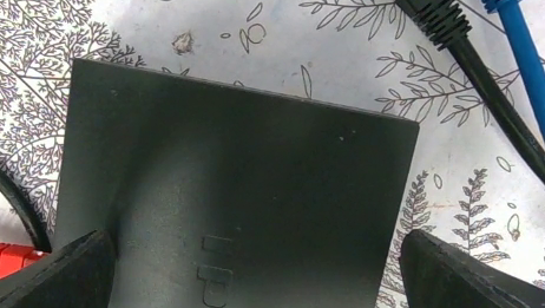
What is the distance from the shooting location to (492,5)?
14.9 cm

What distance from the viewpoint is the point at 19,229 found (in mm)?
174

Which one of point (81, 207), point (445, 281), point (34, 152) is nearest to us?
point (445, 281)

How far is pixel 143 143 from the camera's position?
0.145 metres

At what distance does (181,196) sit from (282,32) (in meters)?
0.062

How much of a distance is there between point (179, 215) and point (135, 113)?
32mm

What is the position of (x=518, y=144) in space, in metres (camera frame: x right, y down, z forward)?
(0.076, -0.003, 0.160)

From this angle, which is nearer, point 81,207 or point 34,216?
point 81,207

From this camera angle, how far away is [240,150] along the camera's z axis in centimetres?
14.7

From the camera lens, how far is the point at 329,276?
0.154m

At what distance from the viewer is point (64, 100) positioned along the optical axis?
16.8 cm

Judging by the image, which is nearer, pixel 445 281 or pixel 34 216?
pixel 445 281

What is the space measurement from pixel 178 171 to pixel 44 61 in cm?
6.2

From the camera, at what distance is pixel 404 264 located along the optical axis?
14.8 centimetres

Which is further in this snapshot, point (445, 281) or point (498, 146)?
point (498, 146)

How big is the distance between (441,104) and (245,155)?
70 millimetres

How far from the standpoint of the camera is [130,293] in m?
0.153

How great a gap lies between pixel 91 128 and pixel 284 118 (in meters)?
0.055

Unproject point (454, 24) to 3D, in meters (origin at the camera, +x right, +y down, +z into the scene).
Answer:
(0.054, -0.039, 0.156)

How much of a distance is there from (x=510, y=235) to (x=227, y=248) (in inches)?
3.96

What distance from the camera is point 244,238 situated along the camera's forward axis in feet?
0.495

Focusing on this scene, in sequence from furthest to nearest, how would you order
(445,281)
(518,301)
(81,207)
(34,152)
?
(34,152) → (81,207) → (445,281) → (518,301)

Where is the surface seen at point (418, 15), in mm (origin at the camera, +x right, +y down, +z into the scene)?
(44, -42, 158)
